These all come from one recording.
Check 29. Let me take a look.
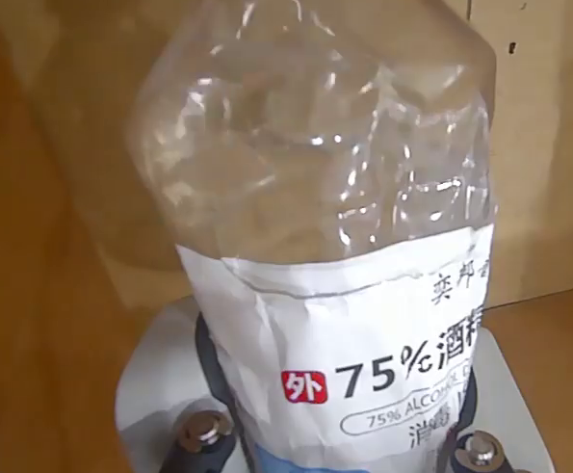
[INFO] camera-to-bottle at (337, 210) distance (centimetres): 6.8
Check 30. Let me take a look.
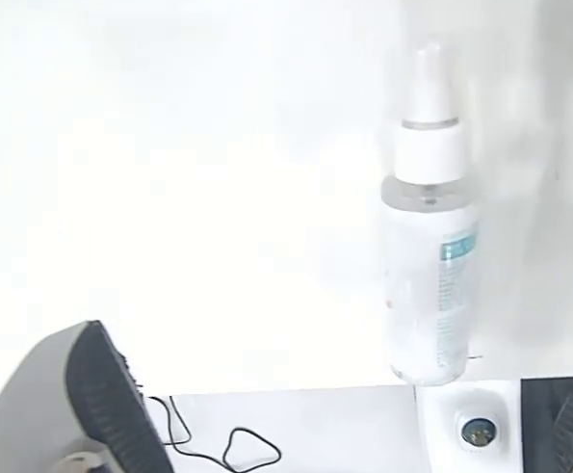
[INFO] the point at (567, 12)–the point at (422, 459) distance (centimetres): 118.3
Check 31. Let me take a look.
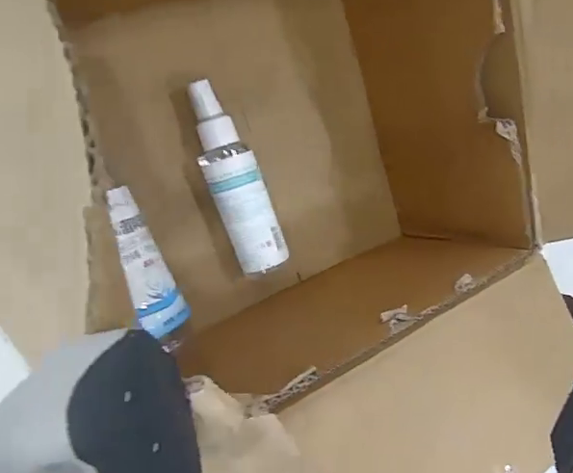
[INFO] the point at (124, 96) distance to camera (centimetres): 34.0
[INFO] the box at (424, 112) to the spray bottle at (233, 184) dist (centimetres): 15.4
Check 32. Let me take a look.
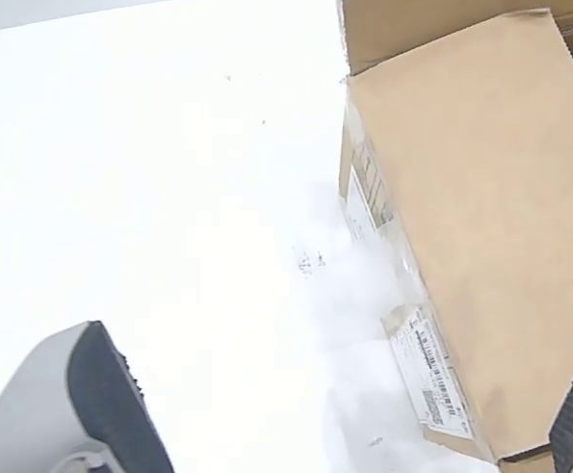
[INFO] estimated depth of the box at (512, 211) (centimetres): 25.4
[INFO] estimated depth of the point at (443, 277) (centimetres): 24.4
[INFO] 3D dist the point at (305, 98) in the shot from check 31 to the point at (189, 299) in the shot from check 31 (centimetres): 18.3
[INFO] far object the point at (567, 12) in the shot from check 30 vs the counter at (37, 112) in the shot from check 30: counter at (37, 112) in the shot from check 30
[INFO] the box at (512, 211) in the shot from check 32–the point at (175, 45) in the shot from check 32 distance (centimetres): 36.4
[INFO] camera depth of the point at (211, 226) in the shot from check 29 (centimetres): 7.2
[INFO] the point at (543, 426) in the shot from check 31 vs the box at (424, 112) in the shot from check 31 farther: box at (424, 112) in the shot from check 31
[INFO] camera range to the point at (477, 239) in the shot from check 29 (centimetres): 7.4
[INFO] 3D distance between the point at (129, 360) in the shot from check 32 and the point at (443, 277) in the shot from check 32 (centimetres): 27.8
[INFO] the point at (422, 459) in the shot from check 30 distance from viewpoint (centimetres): 111.0
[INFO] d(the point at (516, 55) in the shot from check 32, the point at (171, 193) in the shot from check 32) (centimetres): 29.5
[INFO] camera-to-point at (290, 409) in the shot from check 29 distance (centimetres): 8.0
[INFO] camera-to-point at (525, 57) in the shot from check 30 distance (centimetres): 17.5
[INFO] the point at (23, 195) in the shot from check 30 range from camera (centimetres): 25.4
